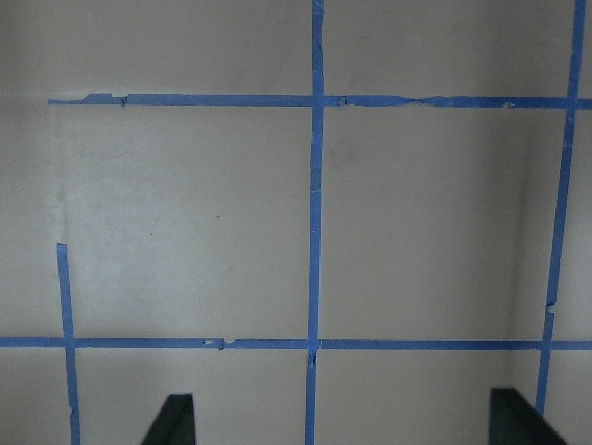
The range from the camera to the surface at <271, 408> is 50.4 centimeters.
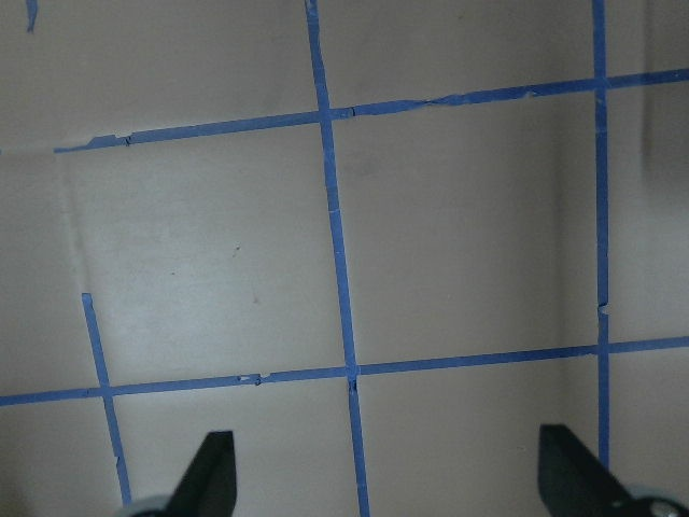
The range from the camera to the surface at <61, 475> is 51.8 centimeters.
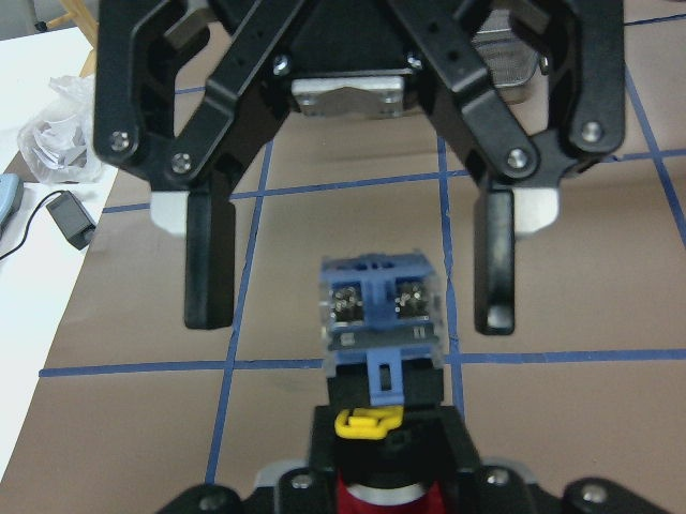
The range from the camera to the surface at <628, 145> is 58.2 centimeters.
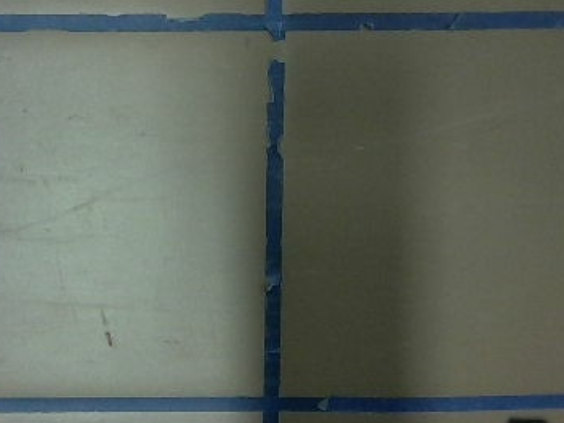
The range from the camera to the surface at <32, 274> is 44.9 centimeters.
